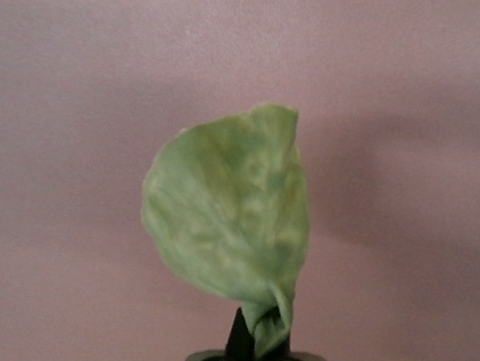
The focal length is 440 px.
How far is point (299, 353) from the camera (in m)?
0.14
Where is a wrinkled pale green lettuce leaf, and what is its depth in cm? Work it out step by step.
Location: (231, 215)
Edges: (157, 246), (309, 224)
Span in the image = √((309 - 157)² + (246 - 224)²) = 154 px
True span ≈ 4.9 cm
Distance from the camera = focal length · true span / span in the image = 440 · 4.9 / 154 = 14.0 cm
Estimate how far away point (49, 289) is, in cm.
28.9
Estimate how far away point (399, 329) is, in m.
0.26
